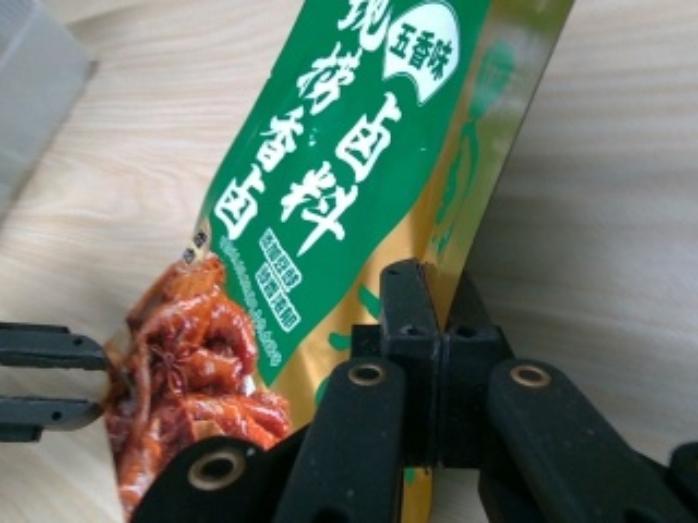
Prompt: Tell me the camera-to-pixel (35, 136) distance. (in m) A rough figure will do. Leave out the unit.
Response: 0.37

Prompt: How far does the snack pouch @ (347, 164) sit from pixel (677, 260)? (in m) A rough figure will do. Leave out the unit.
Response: 0.09

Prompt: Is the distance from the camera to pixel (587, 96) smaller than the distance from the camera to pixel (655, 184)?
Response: no

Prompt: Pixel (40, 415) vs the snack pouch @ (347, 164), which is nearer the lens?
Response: snack pouch @ (347, 164)

